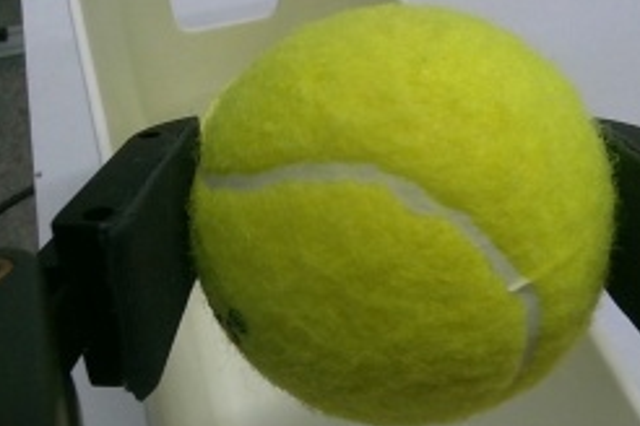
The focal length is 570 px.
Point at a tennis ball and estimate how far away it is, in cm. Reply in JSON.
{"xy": [404, 185], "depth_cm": 7.5}
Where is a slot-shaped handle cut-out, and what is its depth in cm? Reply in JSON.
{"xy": [225, 1], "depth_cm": 30.9}
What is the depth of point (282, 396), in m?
0.198
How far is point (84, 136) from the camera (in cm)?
25.2
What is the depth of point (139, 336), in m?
0.080
